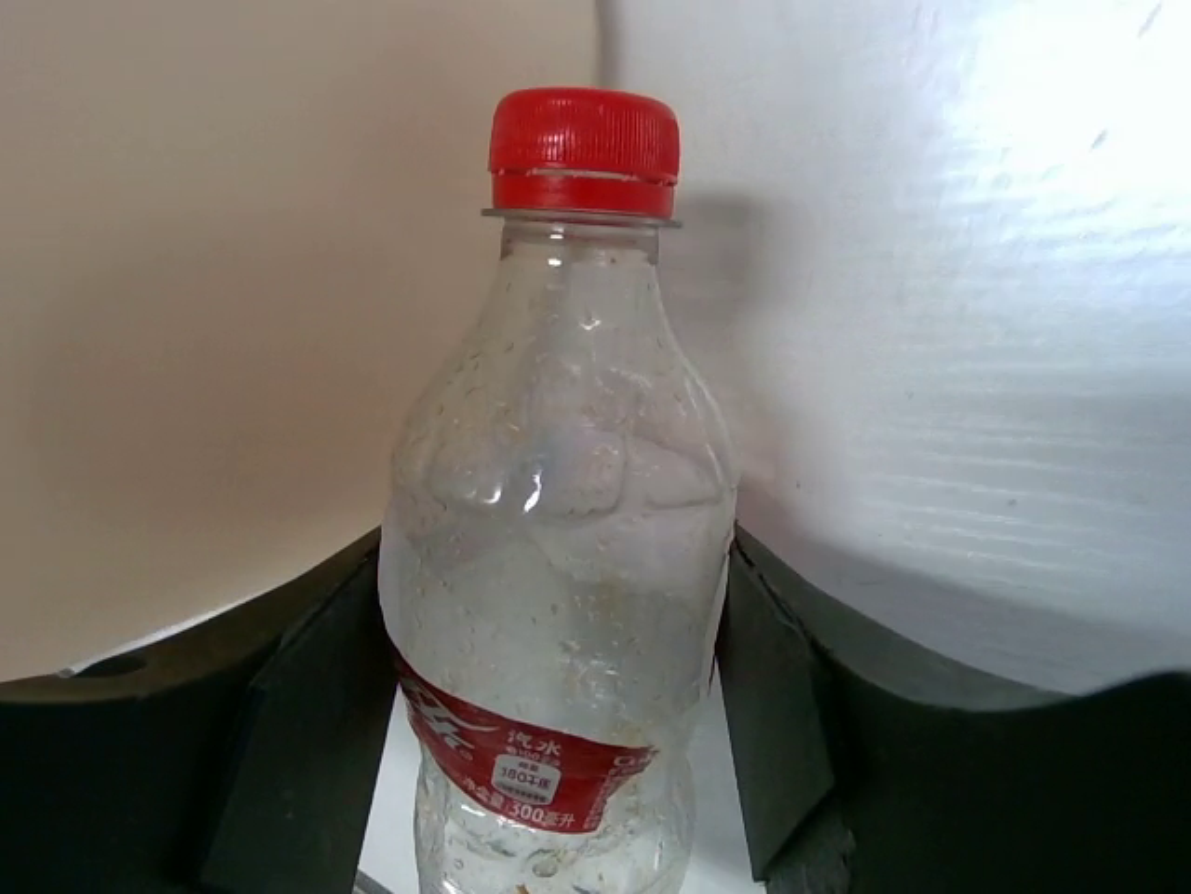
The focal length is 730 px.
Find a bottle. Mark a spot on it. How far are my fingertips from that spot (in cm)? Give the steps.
Where the fingertips would meet: pixel (565, 539), depth: about 14.9 cm
Bottle: pixel (555, 535), depth: about 10.0 cm
Ahead = object depth - fingertip depth = 10.0 - 14.9 = -4.9 cm
Right of the fingertips: about 0.1 cm
Down from the fingertips: about -0.6 cm
Distance = sqrt(ahead^2 + right^2 + down^2) = sqrt((-4.9)^2 + 0.1^2 + (-0.6)^2) = 4.9 cm
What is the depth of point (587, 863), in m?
0.125
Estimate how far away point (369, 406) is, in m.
0.148
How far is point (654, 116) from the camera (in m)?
0.103
